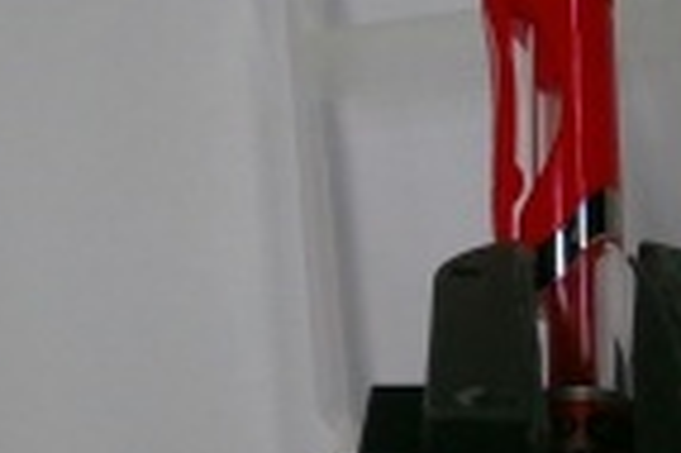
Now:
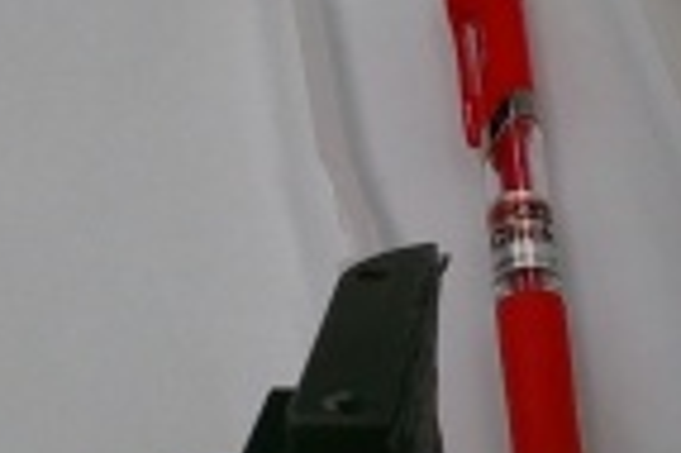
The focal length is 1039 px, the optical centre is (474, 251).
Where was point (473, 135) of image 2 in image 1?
hidden
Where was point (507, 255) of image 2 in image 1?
out of view
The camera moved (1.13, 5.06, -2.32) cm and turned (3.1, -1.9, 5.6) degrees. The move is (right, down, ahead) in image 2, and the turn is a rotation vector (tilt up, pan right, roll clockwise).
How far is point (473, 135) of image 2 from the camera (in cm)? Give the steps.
In image 1: hidden, so can't triangulate
Depth: about 19.8 cm
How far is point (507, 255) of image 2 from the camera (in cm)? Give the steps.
In image 1: out of view, so can't triangulate
Depth: about 17.8 cm
